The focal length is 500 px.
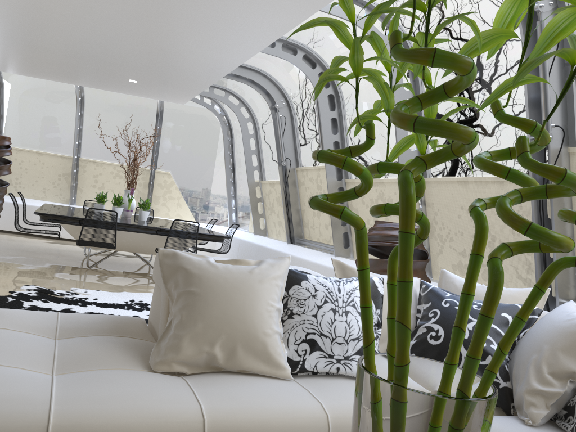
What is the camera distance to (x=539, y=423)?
1877 millimetres

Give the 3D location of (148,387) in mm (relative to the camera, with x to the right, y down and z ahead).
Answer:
(-484, 593, 1726)

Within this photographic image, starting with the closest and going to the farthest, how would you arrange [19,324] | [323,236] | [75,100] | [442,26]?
[442,26] → [19,324] → [323,236] → [75,100]

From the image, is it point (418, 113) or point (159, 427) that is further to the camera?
point (418, 113)

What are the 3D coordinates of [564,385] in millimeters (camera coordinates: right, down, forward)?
(1061, 651, 1914)

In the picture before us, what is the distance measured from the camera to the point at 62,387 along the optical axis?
164cm

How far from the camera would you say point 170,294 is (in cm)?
217

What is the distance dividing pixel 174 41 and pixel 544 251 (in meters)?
5.56

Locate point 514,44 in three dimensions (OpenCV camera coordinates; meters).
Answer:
(1.76, -1.33, 3.87)

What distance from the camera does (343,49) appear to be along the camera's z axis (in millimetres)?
5693

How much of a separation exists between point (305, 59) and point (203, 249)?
3.30m

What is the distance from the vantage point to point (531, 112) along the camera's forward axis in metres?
3.51

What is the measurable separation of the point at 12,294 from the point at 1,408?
3.85 metres

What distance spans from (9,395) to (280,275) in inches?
43.9

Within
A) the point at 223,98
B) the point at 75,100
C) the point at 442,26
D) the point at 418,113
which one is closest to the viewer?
the point at 442,26

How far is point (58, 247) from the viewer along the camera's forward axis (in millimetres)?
8973

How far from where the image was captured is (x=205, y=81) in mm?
7176

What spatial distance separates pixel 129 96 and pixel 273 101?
3.81 metres

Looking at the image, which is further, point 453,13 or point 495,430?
point 453,13

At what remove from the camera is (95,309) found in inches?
185

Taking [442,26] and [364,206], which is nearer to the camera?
[442,26]

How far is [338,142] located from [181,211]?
540 cm

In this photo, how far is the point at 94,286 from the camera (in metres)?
5.86
